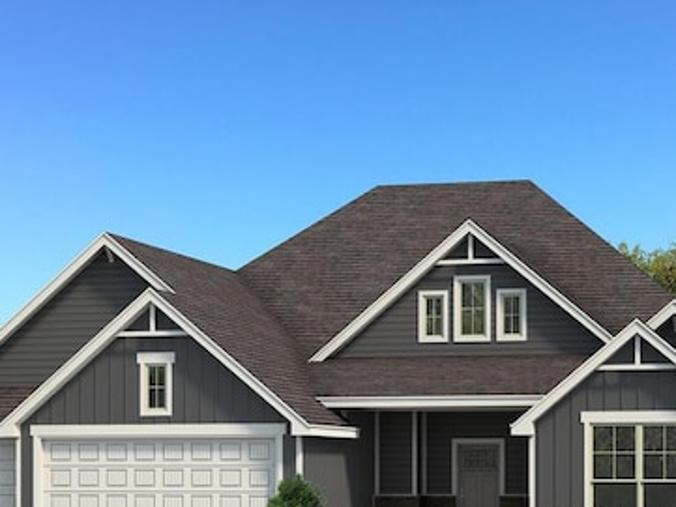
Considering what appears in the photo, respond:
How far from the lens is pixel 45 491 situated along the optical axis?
36.3 meters

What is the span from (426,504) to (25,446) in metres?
9.62

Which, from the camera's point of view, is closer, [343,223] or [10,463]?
[10,463]

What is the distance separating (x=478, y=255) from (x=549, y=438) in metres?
6.46

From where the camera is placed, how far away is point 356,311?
41.6m

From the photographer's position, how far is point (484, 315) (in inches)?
1553

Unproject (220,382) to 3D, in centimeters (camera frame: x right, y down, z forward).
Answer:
(-251, 276, 3528)

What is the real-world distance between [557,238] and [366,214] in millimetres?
5678

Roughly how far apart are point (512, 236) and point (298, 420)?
10.4 m

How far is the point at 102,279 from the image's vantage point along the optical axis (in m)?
39.6

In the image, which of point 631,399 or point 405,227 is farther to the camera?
point 405,227

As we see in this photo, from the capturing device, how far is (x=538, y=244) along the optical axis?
42.2 metres

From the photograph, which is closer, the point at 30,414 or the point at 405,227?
the point at 30,414

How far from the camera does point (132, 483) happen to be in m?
35.8

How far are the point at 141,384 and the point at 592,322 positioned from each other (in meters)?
10.6

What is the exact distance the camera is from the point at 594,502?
112ft

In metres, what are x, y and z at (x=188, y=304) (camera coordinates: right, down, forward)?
(-3.32, 1.12, 36.72)

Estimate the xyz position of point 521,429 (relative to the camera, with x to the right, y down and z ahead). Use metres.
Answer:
(3.82, 3.66, 34.26)

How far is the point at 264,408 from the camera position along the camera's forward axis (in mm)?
34938

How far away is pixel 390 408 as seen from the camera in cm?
3723

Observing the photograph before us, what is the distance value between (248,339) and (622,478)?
358 inches
